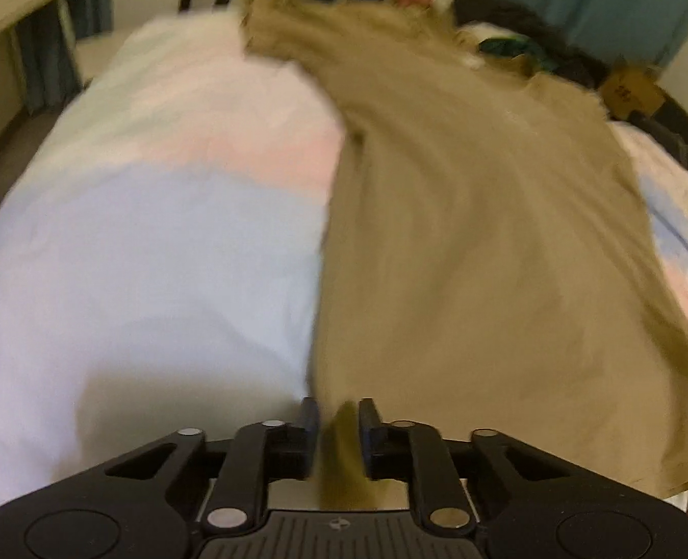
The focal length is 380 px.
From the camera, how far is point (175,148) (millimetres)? 241 millimetres.
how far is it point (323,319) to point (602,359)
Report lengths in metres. 0.210 metres.
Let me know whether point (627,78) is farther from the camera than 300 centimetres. No.
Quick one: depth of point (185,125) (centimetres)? 25.8 centimetres.
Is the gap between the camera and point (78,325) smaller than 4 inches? No.
